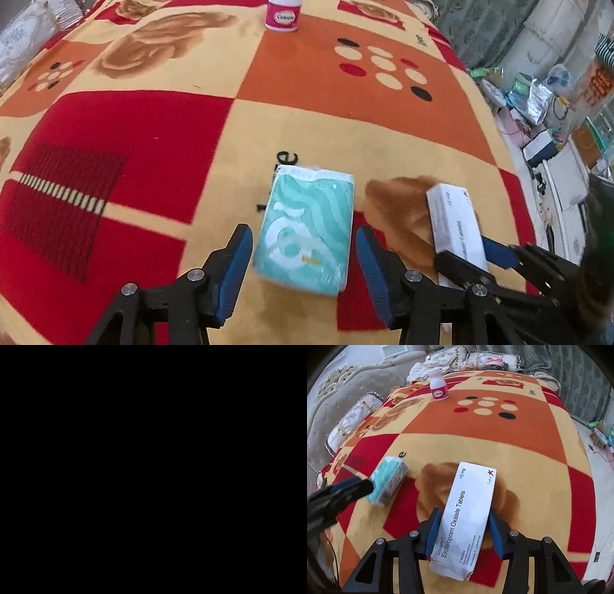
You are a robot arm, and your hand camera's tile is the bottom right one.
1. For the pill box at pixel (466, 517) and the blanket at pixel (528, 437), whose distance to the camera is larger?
blanket
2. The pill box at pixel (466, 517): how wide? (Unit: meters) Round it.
0.04
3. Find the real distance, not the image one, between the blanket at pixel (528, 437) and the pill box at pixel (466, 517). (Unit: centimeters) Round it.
16
